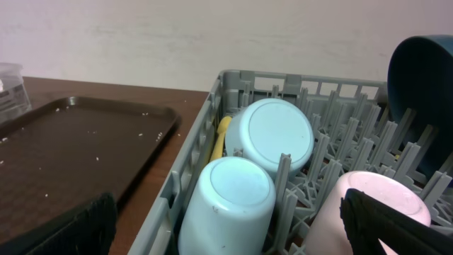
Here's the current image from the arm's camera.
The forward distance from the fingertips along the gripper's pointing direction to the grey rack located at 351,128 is 0.26 m.
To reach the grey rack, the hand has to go right.
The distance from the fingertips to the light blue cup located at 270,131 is 0.20 m.
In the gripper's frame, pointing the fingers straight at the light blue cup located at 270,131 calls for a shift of 0.06 m to the right and 0.05 m down.
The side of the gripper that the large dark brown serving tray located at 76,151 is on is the left.
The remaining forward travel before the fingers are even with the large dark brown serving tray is 0.26 m.
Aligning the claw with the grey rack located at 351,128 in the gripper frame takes 0.20 m to the right and 0.08 m down.
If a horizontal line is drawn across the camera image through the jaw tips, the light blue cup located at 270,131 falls above it.
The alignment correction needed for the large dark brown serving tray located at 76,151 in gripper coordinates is 0.25 m to the left and 0.13 m down.
